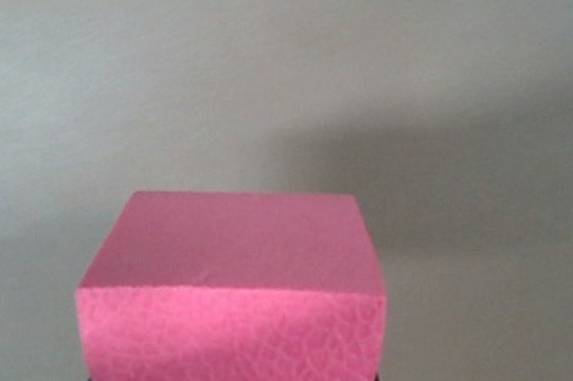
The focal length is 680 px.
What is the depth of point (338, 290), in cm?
12.6
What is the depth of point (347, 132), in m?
0.280
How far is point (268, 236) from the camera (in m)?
0.150
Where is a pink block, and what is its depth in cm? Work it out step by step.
Location: (231, 308)
Edges: (90, 368), (377, 368)
Apparent span = 377 - 90 = 287 px
True span ~ 5.5 cm
Distance = focal length * true span / apparent span = 680 * 5.5 / 287 = 13.0 cm
